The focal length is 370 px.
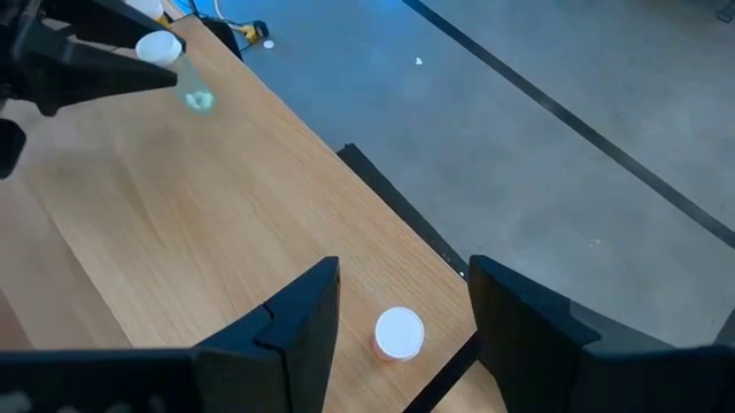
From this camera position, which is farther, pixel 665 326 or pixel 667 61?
pixel 667 61

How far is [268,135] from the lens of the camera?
1.025 feet

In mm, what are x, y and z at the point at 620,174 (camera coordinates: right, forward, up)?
(1020, 1535, 132)

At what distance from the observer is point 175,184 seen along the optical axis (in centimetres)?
28.6

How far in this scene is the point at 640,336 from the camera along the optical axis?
2.41 inches

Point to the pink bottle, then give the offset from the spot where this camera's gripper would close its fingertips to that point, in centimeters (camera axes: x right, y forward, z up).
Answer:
(400, 333), offset (0.3, 8.7, -4.8)

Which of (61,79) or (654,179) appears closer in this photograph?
(61,79)

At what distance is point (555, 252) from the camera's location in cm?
136.0

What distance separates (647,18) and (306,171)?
245.2 centimetres

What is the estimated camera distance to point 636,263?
1.367 m

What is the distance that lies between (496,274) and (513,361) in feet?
0.065

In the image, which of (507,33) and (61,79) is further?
(507,33)

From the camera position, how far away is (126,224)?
0.274 metres

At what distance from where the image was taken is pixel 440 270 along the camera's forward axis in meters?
0.278

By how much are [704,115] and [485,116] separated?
1.051m

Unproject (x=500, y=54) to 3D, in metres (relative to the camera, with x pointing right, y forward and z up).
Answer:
(0.601, 1.785, 0.734)

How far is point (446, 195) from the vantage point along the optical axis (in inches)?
56.37

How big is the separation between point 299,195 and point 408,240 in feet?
0.301
